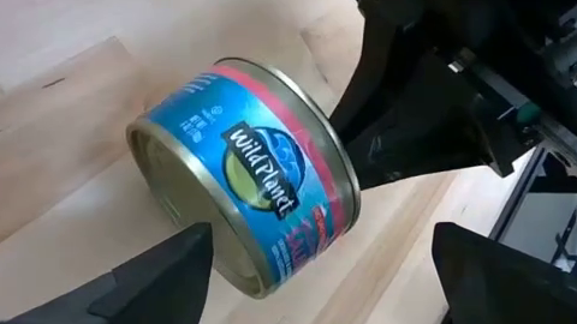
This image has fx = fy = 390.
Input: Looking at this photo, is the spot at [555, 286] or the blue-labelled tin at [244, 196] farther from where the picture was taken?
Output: the blue-labelled tin at [244, 196]
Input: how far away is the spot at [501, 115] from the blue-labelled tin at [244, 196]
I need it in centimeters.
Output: approx. 8.2 centimeters
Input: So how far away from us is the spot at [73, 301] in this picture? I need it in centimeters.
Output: approx. 6.2 centimeters
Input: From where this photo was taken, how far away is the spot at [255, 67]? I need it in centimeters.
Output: approx. 13.0 centimeters
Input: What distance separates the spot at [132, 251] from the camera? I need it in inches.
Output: approx. 6.6 inches
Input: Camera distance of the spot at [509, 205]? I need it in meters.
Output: approx. 0.362 meters
